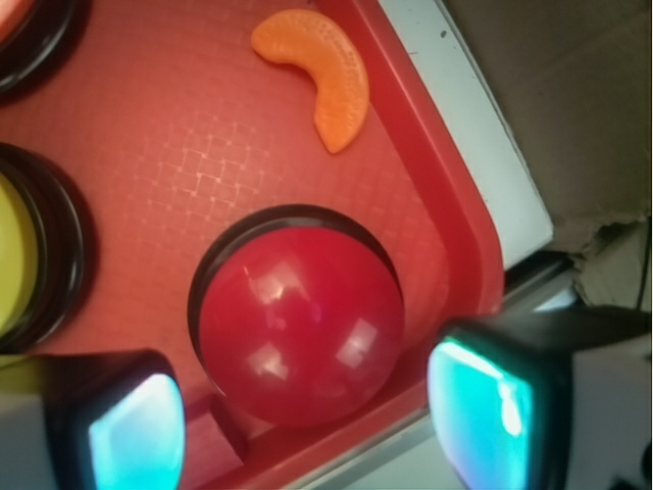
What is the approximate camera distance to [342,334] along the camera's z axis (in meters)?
0.11

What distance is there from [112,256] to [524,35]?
200 mm

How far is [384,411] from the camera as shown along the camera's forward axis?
0.460 feet

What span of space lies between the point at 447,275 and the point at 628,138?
0.295 ft

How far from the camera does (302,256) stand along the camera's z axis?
4.34 inches

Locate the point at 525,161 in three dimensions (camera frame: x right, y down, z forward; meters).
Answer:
(0.112, -0.046, 0.169)

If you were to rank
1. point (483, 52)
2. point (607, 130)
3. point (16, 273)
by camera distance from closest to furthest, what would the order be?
point (16, 273), point (607, 130), point (483, 52)

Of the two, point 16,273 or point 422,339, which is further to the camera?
point 422,339

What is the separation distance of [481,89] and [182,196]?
0.15 metres

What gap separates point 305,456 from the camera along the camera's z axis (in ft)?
0.45

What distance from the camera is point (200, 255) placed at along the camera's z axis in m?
0.14

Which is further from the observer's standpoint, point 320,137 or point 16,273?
point 320,137

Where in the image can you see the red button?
[298,322]

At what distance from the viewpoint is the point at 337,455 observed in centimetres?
13.8

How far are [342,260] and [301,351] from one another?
33mm

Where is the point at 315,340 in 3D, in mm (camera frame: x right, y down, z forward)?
(2, 29, 109)

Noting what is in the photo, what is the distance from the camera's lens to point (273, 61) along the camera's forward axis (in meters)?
0.14

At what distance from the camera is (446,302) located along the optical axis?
15.7 centimetres
